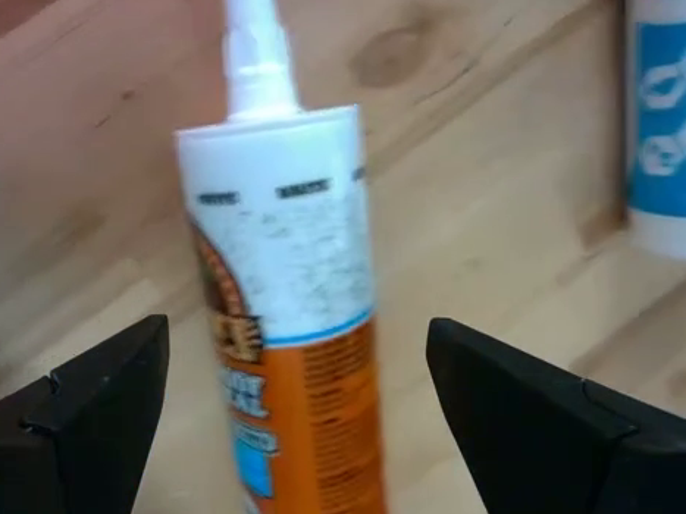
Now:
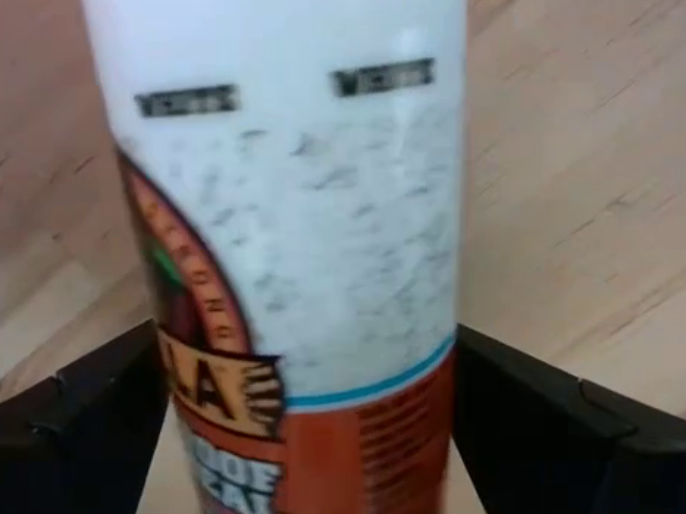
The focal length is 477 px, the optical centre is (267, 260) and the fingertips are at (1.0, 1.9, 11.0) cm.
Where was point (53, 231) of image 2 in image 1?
[136, 258]
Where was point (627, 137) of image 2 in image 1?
[474, 224]
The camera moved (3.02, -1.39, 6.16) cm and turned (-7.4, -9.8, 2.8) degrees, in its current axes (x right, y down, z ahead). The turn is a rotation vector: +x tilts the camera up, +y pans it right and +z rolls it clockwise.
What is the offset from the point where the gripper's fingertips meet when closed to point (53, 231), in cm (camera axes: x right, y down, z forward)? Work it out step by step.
Same point in image 1: (136, 258)
Lens distortion: small
With the camera's turn undone = (136, 258) rotated by (7.4, 9.8, -2.8) degrees = (219, 201)
Parallax in x = 219 - 53 = 166 px
Pixels from centre = 219 - 267 = -48 px
Depth = (focal length × move right - pixels from centre × move ahead) / parallax = (477 × 3.02 - (-48) × 6.16) / 166 = (1440.54 - (-295.68)) / 166 = 1736.22 / 166 = 10.5 cm
Right of the camera = (x - centre x) × depth / focal length = (53 - 267) × 10.5 / 477 = -4.7 cm
Down from the camera = (y - centre y) × depth / focal length = (231 - 260) × 10.5 / 477 = -0.6 cm
From the fingertips = (right, down, depth) - fingertips = (-4.7, -0.6, 10.5) - (1.0, 1.9, 11.0) = (-5.7, -2.5, -0.5) cm
Is that point where the fingertips would close? no
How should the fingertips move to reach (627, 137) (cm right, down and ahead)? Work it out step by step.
Same point in image 1: (474, 224)
Lens distortion: small
With the camera's turn undone = (474, 224) rotated by (7.4, 9.8, -2.8) degrees = (582, 141)
Parallax in x = 582 - 627 = -45 px
Pixels from centre = 582 - 267 = 315 px
Depth = (focal length × move right - pixels from centre × move ahead) / parallax = (477 × 3.02 - 315 × 6.16) / (-45) = (1440.54 - 1940.4) / (-45) = -499.86 / (-45) = 11.1 cm
Right of the camera = (x - centre x) × depth / focal length = (627 - 267) × 11.1 / 477 = 8.4 cm
Down from the camera = (y - centre y) × depth / focal length = (137 - 260) × 11.1 / 477 = -2.9 cm
From the fingertips = (right, down, depth) - fingertips = (8.4, -2.9, 11.1) - (1.0, 1.9, 11.0) = (7.4, -4.8, 0.1) cm
Is that point where the fingertips would close? no
